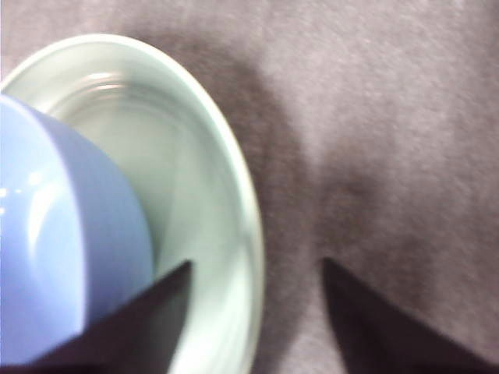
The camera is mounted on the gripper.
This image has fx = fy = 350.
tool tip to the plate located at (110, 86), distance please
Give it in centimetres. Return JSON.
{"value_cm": 11.5}
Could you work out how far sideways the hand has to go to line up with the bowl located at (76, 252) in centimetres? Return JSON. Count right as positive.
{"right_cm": -5.0}
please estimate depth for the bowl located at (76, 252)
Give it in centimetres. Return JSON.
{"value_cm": 9.6}
